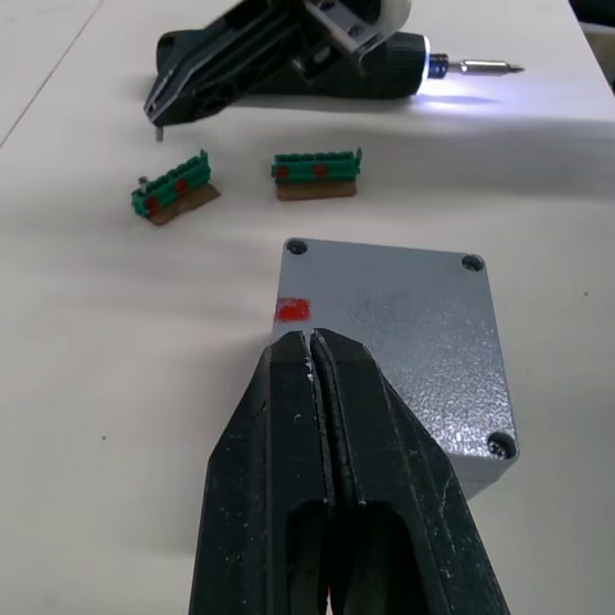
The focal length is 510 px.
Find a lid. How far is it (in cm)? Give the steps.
Location: (401, 338)
Endpoints: (302, 238), (511, 407)
Size in pixels = √((511 − 302)² + (407 − 238)²) = 269 px
Actual size ≈ 8.2 cm
Depth = focal length × actual size / size in pixels = 510 × 8.2 / 269 = 15.5 cm
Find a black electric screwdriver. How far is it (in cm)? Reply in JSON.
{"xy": [396, 67], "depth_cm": 27.8}
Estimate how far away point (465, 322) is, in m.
0.152
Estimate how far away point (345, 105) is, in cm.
29.8
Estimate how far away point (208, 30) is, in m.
0.235
